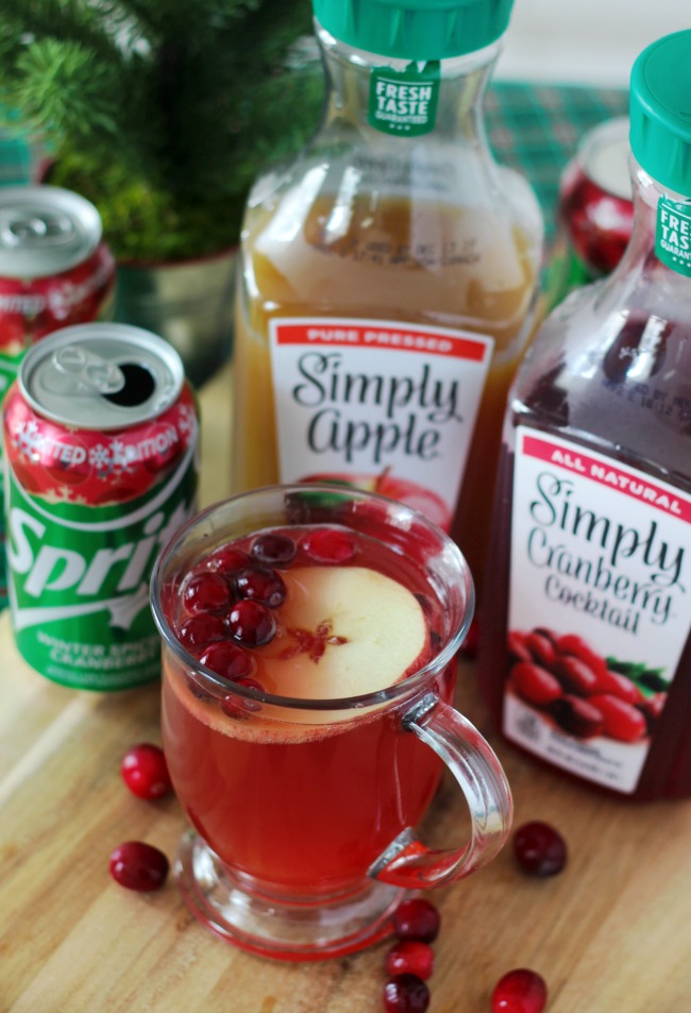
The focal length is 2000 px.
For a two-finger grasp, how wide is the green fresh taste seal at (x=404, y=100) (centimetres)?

roughly 2.6 cm

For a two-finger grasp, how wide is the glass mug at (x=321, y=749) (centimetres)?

roughly 9.6 cm

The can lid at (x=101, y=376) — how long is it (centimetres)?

roughly 5.4 cm

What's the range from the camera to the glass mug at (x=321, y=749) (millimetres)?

roughly 566 mm

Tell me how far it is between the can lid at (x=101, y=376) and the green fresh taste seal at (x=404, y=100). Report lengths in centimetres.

roughly 13.1 cm

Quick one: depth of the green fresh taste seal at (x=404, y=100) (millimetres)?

roughly 629 mm

